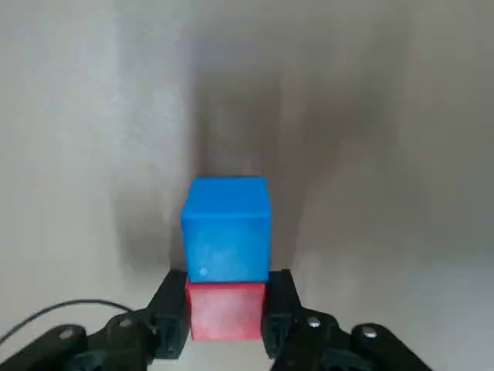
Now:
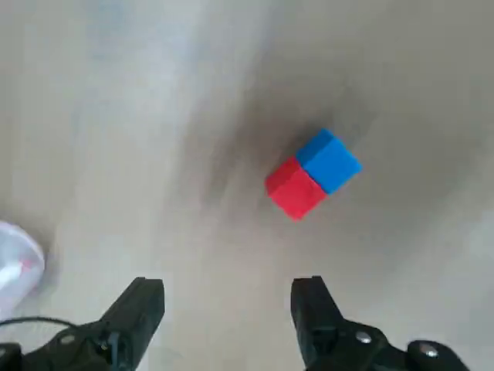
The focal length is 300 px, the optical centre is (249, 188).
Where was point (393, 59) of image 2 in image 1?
[277, 19]
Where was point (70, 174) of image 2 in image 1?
out of view
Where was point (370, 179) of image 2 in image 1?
[335, 217]
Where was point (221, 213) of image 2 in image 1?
hidden
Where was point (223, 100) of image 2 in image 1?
[43, 192]
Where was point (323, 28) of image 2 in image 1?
[132, 18]
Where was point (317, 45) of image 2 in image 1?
[138, 51]
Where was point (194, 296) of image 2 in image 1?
out of view
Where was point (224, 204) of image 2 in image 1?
hidden
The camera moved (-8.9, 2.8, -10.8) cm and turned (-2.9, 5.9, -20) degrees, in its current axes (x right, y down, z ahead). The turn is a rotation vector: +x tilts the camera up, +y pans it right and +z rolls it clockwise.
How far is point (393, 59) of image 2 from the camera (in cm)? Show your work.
In image 1: (277, 19)
Lens distortion: small
Corrected for the turn = (277, 19) rotated by (2.9, -5.9, 20) degrees = (307, 16)
Disparity in x = 307 - 393 = -86 px
Pixels from centre = 307 - 249 = 58 px
Depth = (focal length * move right - pixels from centre * move ahead) / disparity = (300 * (-8.9) - 58 * (-10.8)) / (-86) = (-2670 - (-626.4)) / (-86) = -2043.6 / (-86) = 23.8 cm
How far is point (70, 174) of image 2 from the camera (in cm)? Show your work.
In image 1: out of view, so can't triangulate
Depth ~ 26.3 cm
